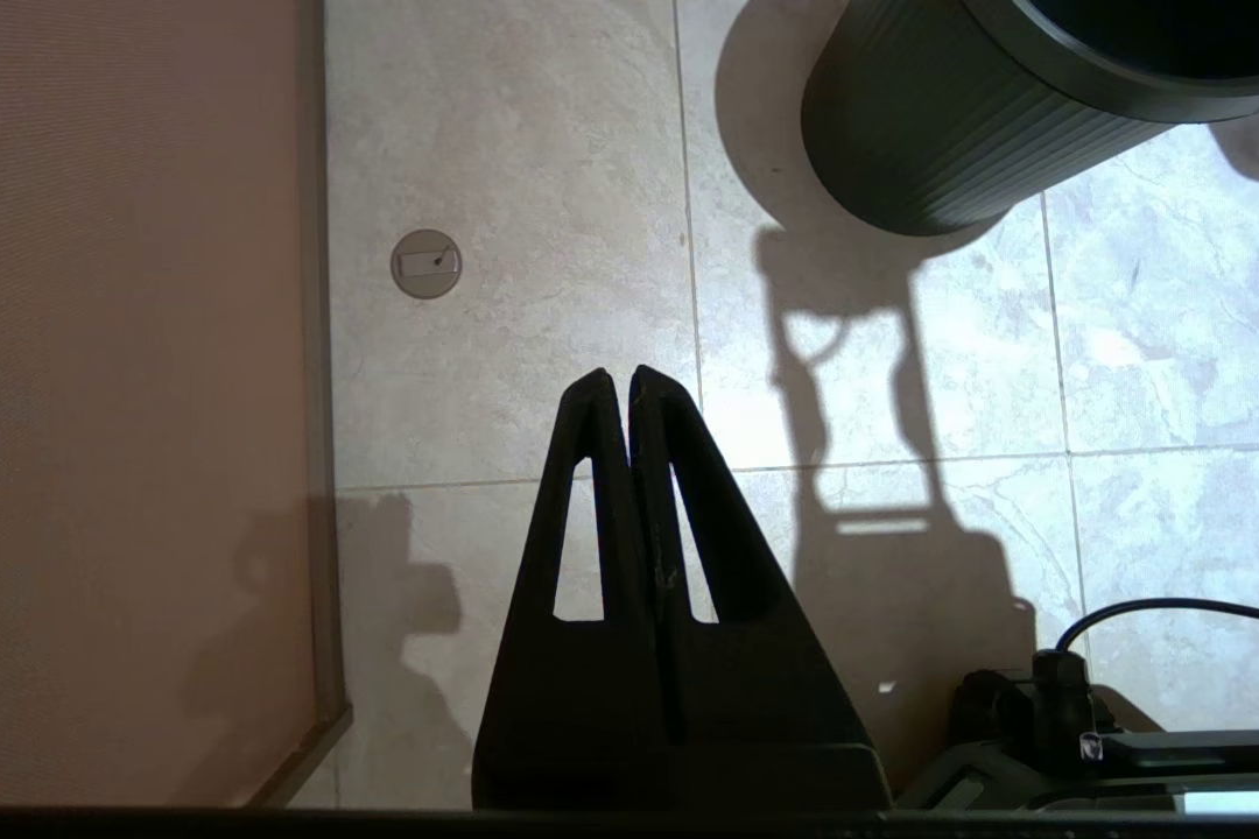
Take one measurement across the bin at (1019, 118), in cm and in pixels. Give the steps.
Actual size ≈ 29.6 cm
Edges: (801, 118), (1243, 118)
Size in pixels = 1243 - 801 = 442 px
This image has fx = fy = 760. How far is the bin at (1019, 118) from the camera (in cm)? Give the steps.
Distance = focal length · actual size / size in pixels = 760 · 29.6 / 442 = 50.9 cm
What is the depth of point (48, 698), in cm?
28.8
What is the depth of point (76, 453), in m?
0.307
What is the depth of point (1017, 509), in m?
0.622
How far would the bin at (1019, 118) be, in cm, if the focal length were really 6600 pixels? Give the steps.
Distance = focal length · actual size / size in pixels = 6600 · 29.6 / 442 = 442.0 cm
